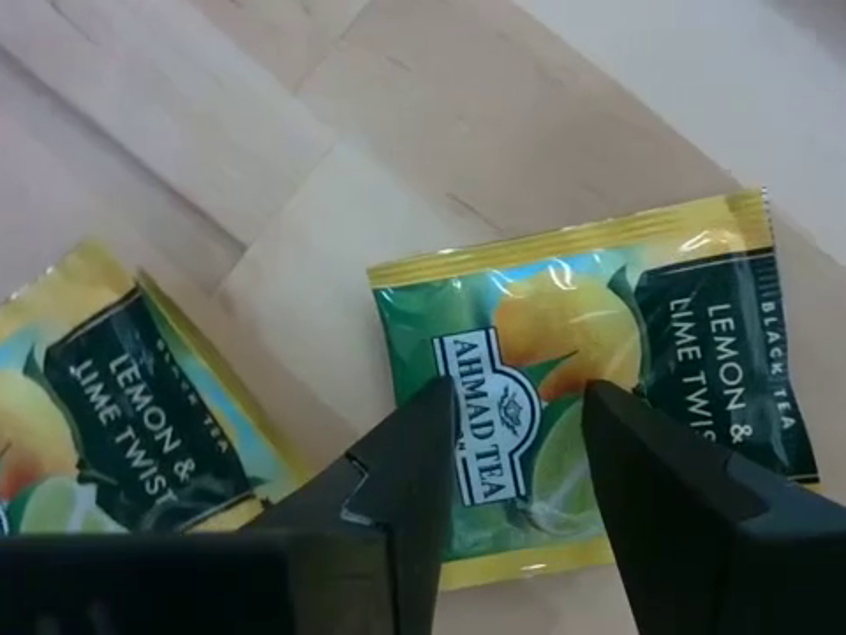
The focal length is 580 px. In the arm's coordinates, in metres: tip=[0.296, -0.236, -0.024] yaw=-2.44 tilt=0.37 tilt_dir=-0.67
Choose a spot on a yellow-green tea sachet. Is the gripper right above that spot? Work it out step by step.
Yellow-green tea sachet: pixel (631, 300)
Going straight down, the gripper lands at: (531, 413)
Offset right in the image ≈ 0.015 m
Offset up in the image ≈ 0.020 m
Image right, in the arm's axes = (cos(yaw), sin(yaw)) = (cos(-2.44), sin(-2.44)) = (-0.764, -0.645)
Image up, in the arm's axes = (-sin(yaw), cos(yaw)) = (0.645, -0.764)
Move = offset right · image right + offset up · image up = 0.015 · (-0.764, -0.645) + 0.020 · (0.645, -0.764) = (0.001, -0.025) m
New position = tip + move = (0.296, -0.236) + (0.001, -0.025) = (0.297, -0.261) m
Length of the move = √(0.001² + (-0.025)²) = 0.025 m
Lined up (within 0.02 m)? 0.025 ≥ 0.02, so no
